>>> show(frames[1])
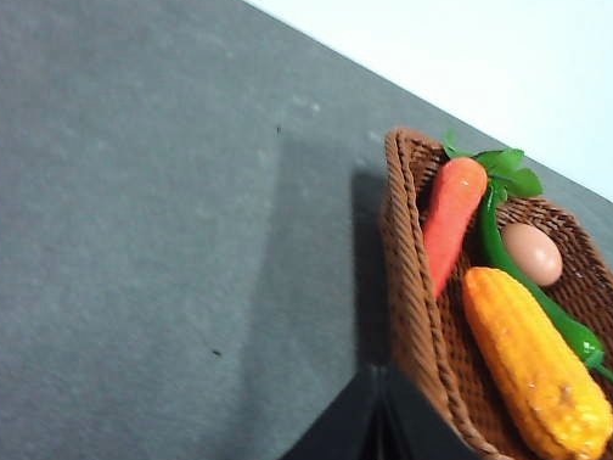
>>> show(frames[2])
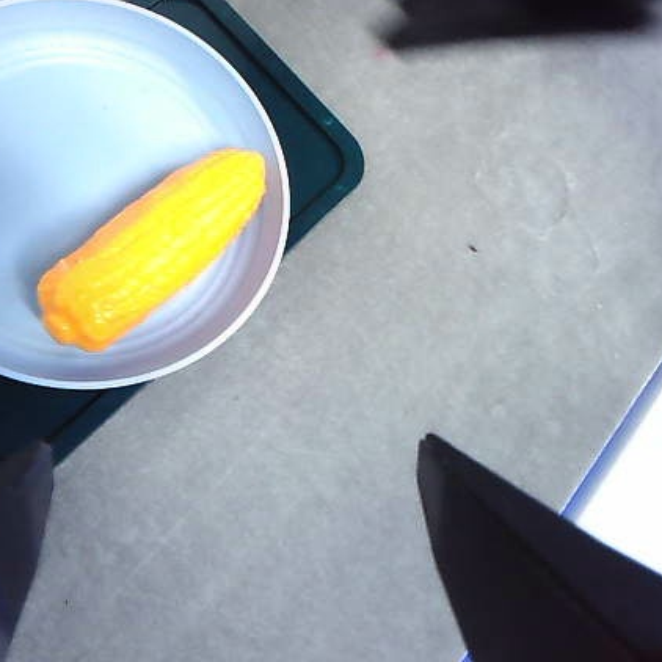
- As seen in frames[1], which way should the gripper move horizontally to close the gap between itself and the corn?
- Right.
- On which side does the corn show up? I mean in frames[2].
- Left.
